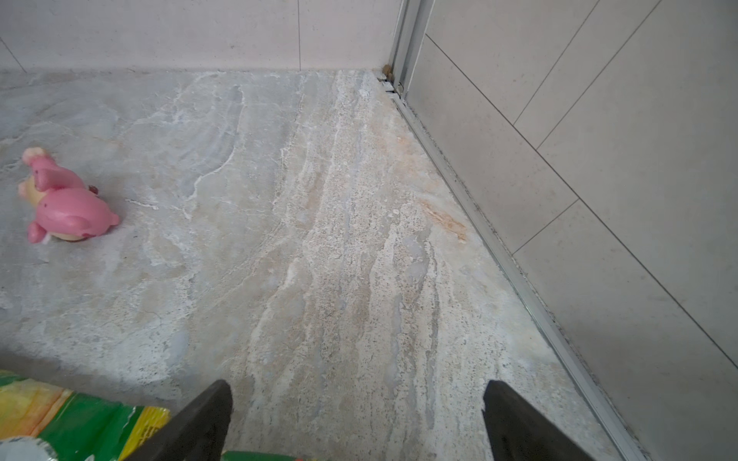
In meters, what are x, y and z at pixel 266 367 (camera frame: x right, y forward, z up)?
(-0.059, 0.164, -0.074)

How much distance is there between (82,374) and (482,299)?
27.5 cm

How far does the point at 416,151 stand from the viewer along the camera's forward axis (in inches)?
12.31

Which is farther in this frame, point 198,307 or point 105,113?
point 105,113

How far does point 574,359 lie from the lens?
0.211 meters

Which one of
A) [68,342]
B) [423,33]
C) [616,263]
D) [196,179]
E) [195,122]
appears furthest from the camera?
[423,33]

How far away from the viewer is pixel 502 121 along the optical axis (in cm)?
26.0

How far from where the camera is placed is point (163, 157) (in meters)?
0.243

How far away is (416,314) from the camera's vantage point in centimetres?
20.0

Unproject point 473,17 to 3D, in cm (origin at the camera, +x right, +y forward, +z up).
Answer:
(12.0, 27.0, 22.0)

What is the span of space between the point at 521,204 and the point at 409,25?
0.278 meters

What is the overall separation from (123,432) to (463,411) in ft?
0.623

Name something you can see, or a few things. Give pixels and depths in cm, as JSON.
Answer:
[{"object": "small pink pig toy", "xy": [63, 204], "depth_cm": 16.5}, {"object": "yellow-green glossy candy packet", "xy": [80, 419], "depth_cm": 12.6}, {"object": "bare marbled floor", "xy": [319, 239], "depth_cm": 22.2}]

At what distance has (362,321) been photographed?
0.190 meters

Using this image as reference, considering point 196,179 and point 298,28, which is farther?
point 298,28

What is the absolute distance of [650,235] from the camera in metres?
0.172

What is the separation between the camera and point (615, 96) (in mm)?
176

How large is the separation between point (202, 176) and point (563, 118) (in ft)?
1.021
